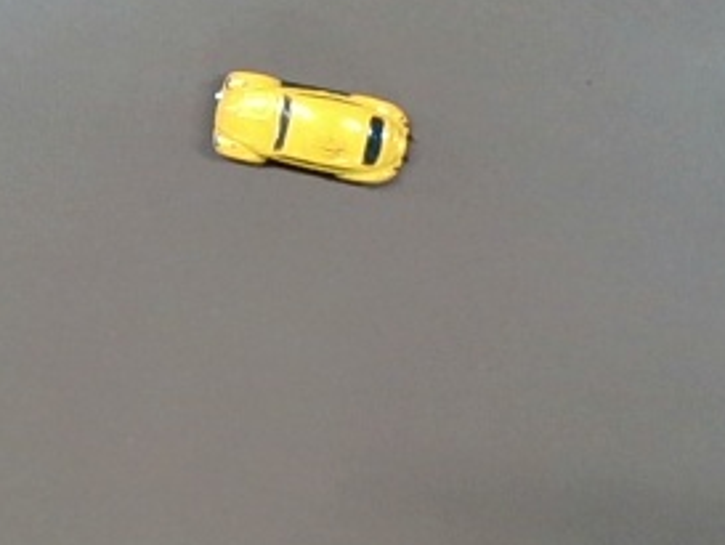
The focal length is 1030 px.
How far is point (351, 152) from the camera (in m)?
0.552
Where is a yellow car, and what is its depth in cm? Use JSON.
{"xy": [346, 136], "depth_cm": 54.8}
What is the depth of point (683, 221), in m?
0.582
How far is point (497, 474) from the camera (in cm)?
61.1
